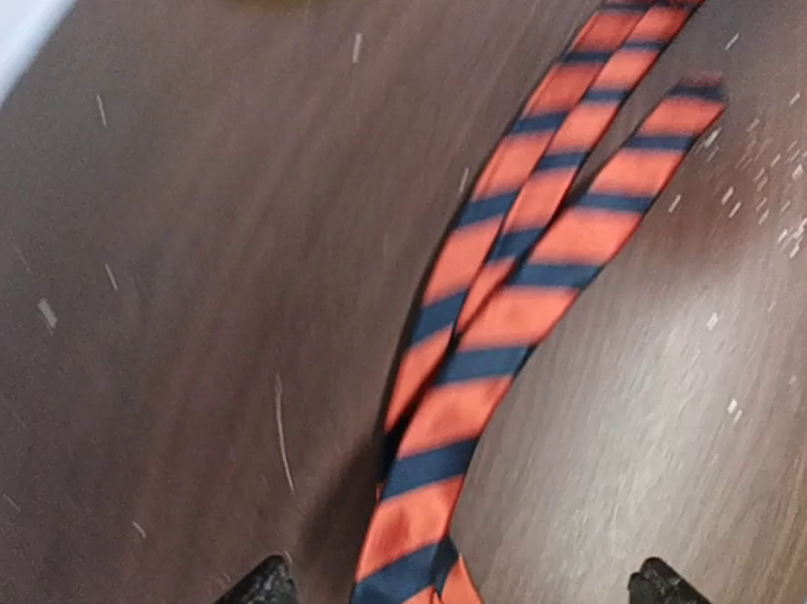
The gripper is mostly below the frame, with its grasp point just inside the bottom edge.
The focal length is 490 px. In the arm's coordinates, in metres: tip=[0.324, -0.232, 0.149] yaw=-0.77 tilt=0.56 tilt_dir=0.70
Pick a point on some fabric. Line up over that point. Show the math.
Fabric: at (529, 242)
Spot straight below the gripper: (447, 488)
Gap right in the picture ≈ 0.041 m
Gap up in the picture ≈ 0.120 m
Picture right, in the arm's axes = (cos(yaw), sin(yaw)) = (cos(-0.77), sin(-0.77)) = (0.718, -0.696)
Picture up, in the arm's axes = (-sin(yaw), cos(yaw)) = (0.696, 0.718)
Move = gap right × picture right + gap up × picture up = 0.041 × (0.718, -0.696) + 0.120 × (0.696, 0.718) = (0.113, 0.058) m
Target = tip + move = (0.324, -0.232) + (0.113, 0.058) = (0.437, -0.174) m
Distance to move = √(0.113² + 0.058²) = 0.127 m
Already lined up (within 0.02 m)? 0.127 ≥ 0.02, so no
